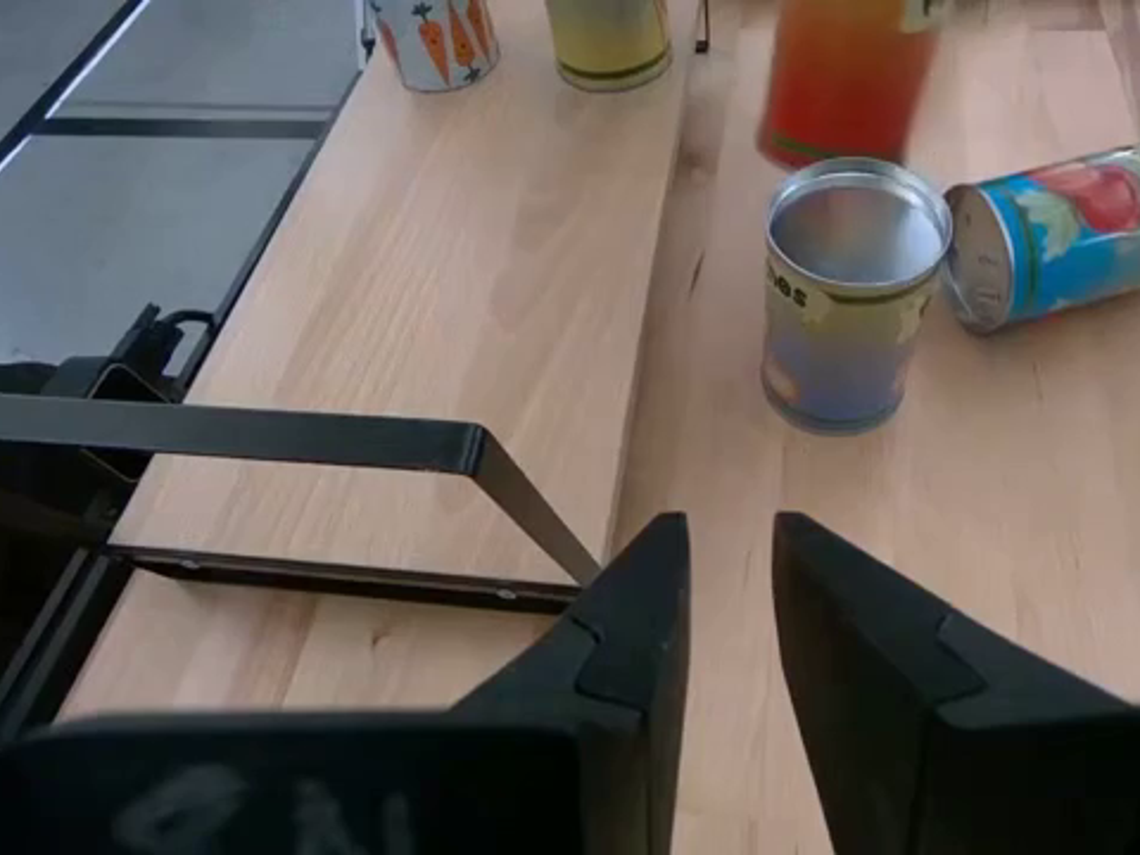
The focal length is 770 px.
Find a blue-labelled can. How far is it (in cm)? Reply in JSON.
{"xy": [860, 222], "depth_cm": 28.6}
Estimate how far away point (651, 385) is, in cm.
37.2
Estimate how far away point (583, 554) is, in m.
0.243
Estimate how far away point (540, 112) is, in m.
0.420
